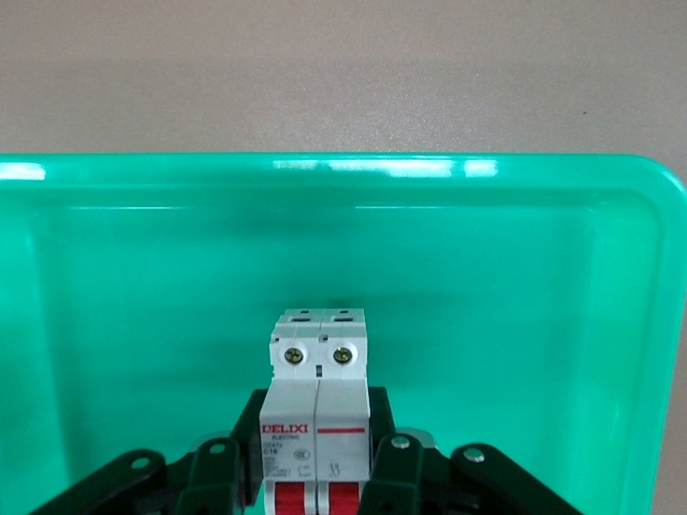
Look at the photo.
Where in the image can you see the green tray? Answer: [515, 268]
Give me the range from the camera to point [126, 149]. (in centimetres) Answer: About 19.8cm.
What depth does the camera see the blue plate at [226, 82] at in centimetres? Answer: I can't find the blue plate in this picture.
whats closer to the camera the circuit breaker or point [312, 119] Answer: The circuit breaker.
